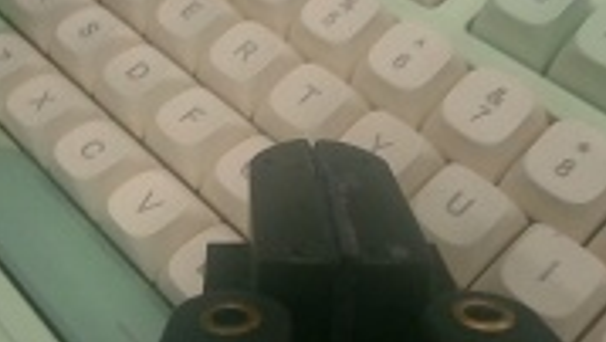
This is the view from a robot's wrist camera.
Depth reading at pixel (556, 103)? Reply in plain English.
The depth is 0.144m.
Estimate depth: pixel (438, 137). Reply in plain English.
Roughly 0.141m.
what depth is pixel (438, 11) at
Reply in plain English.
0.162m from the camera.
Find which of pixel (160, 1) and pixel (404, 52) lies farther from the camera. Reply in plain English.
My answer is pixel (160, 1).
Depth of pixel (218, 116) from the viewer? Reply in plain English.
That's 0.148m.
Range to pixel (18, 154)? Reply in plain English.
Somewhere near 0.151m.
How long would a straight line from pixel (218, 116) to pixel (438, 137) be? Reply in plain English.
Roughly 0.043m in a straight line.
